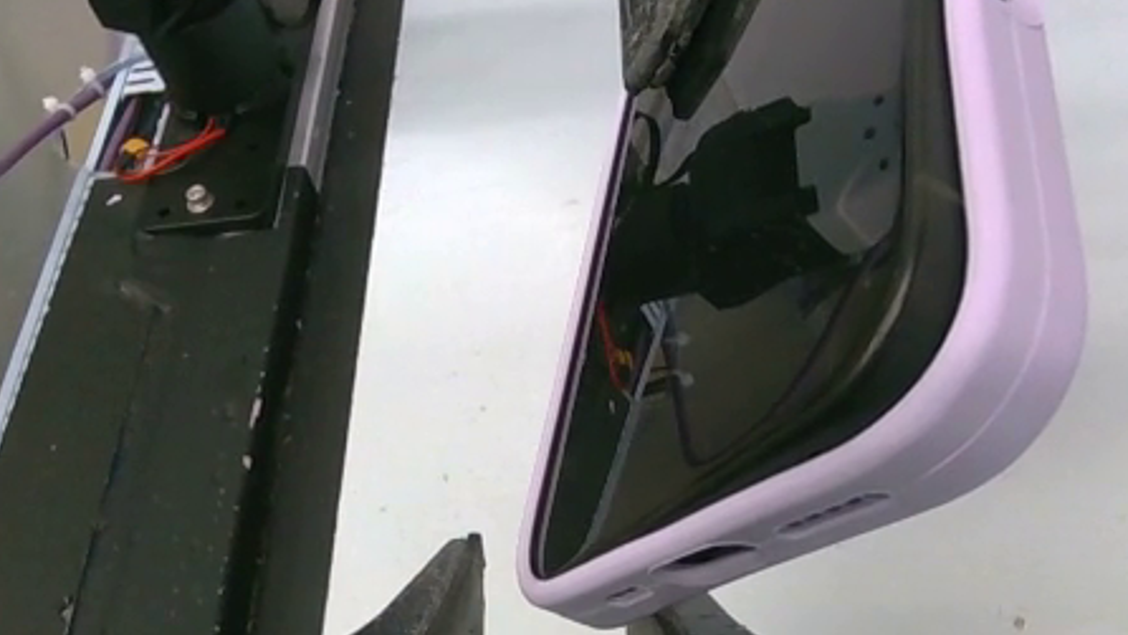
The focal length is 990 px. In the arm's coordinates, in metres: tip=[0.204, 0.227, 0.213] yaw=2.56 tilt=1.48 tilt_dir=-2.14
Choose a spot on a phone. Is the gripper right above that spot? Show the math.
Phone: at (833, 297)
Where the gripper would land: (552, 560)
Gap right in the picture ~ 0.032 m
Gap up in the picture ~ -0.012 m (measured in the arm's xy plane; from this camera angle, the point appears above the landing spot)
Picture right, in the arm's axes = (cos(yaw), sin(yaw)) = (cos(2.56), sin(2.56)) = (-0.836, 0.549)
Picture up, in the arm's axes = (-sin(yaw), cos(yaw)) = (-0.549, -0.836)
Move = gap right * picture right + gap up * picture up = 0.032 * (-0.836, 0.549) + (-0.012) * (-0.549, -0.836) = (-0.020, 0.028) m
New position = tip + move = (0.204, 0.227) + (-0.020, 0.028) = (0.184, 0.255) m
Length of the move = sqrt((-0.020)**2 + 0.028**2) = 0.034 m
Lined up (within 0.02 m)? 0.034 >= 0.02, so no
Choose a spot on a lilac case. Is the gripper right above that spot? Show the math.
Lilac case: at (995, 380)
Where the gripper would land: (552, 560)
Gap right in the picture ~ 0.040 m
Gap up in the picture ~ -0.028 m (measured in the arm's xy plane; from this camera angle, the point appears above the landing spot)
Picture right, in the arm's axes = (cos(yaw), sin(yaw)) = (cos(2.56), sin(2.56)) = (-0.836, 0.549)
Picture up, in the arm's axes = (-sin(yaw), cos(yaw)) = (-0.549, -0.836)
Move = gap right * picture right + gap up * picture up = 0.040 * (-0.836, 0.549) + (-0.028) * (-0.549, -0.836) = (-0.018, 0.045) m
New position = tip + move = (0.204, 0.227) + (-0.018, 0.045) = (0.186, 0.272) m
Length of the move = sqrt((-0.018)**2 + 0.045**2) = 0.048 m
Lined up (within 0.02 m)? 0.048 >= 0.02, so no
